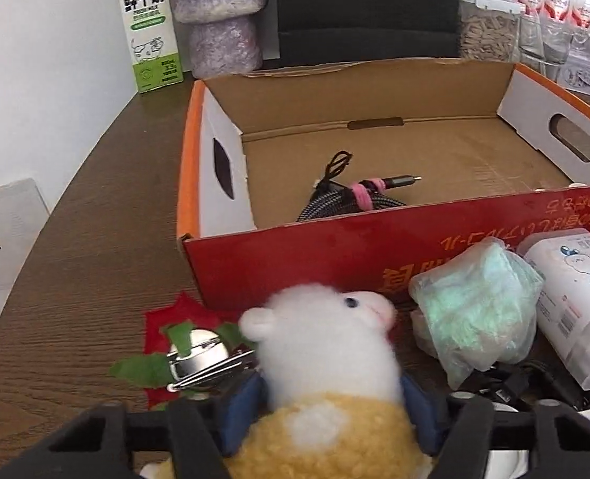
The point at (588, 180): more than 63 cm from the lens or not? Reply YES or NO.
NO
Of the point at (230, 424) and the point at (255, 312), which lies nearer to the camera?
point at (230, 424)
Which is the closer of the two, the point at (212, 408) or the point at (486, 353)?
point at (212, 408)
